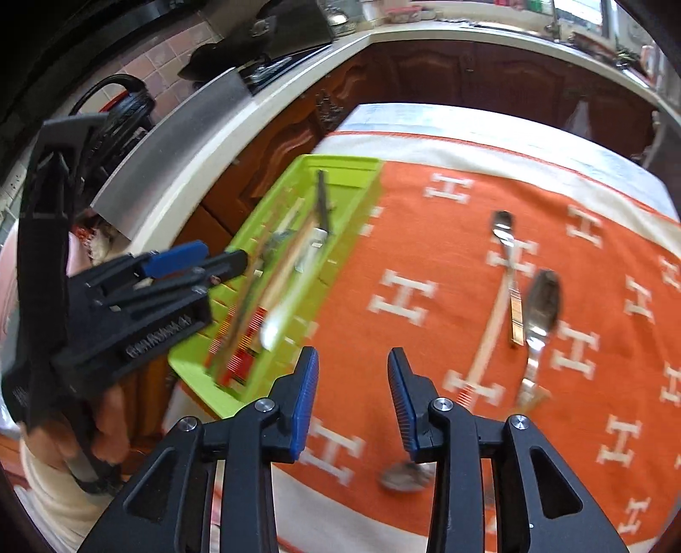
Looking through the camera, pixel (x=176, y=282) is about 11 centimetres away.
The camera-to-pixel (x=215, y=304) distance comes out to 26 centimetres.
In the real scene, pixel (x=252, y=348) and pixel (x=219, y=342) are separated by 5 centimetres, point to point.
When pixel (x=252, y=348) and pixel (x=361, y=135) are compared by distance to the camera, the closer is pixel (x=252, y=348).
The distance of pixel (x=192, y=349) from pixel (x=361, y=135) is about 39 centimetres.
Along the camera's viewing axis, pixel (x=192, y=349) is 24 centimetres out.
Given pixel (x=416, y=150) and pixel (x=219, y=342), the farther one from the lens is pixel (x=416, y=150).
